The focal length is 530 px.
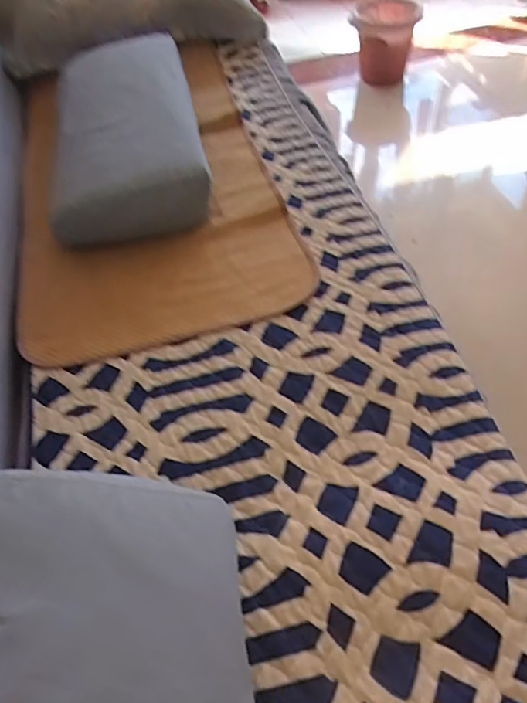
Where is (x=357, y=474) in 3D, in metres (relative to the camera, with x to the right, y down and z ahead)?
(0.133, 0.175, 0.746)

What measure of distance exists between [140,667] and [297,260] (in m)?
0.740

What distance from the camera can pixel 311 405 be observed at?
0.819 meters

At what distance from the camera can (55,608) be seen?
476 millimetres

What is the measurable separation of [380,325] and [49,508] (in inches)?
23.58

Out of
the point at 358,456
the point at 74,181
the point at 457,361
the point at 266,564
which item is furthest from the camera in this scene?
the point at 74,181

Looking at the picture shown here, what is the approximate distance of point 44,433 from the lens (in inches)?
32.39

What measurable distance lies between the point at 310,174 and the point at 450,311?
3.427 feet

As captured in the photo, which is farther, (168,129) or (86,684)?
(168,129)

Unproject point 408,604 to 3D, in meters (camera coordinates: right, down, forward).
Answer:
(0.174, 0.303, 0.629)

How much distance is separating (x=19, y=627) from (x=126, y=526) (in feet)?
0.439

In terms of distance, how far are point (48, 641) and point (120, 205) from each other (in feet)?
2.610

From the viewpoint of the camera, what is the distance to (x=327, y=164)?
3.957ft

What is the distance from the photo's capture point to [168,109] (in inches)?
43.66

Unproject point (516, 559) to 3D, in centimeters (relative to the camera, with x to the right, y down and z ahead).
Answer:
(31.4, 25.8, 65.1)

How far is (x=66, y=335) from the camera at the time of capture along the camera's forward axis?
3.070 ft

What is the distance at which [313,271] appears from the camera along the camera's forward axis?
100.8 centimetres

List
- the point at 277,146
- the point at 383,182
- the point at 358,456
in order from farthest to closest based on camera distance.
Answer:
the point at 383,182
the point at 277,146
the point at 358,456

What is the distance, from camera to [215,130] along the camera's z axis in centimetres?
132.5

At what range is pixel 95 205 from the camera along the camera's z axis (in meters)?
1.031

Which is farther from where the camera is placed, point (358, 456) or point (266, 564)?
point (358, 456)

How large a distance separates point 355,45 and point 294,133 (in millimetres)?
1183

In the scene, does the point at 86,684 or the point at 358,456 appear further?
the point at 358,456
